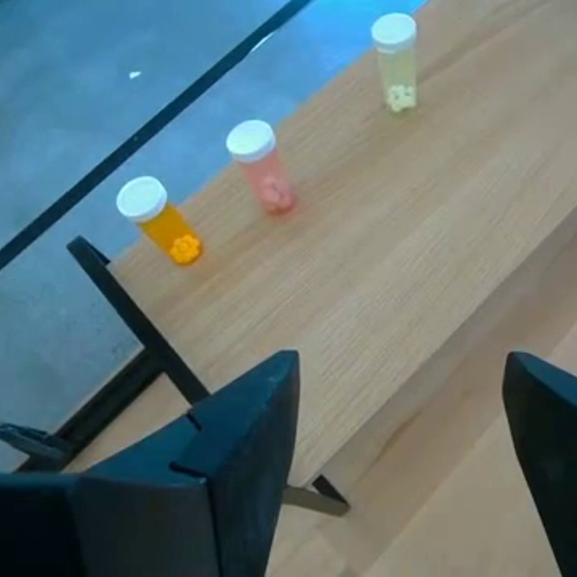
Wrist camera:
Relative to the jaws, the side-to-side position of the orange bottle at x=164, y=221 is 4.7 inches left.
In the gripper's forward direction, the gap from the tips to the orange bottle at x=164, y=221 measures 7.8 inches.
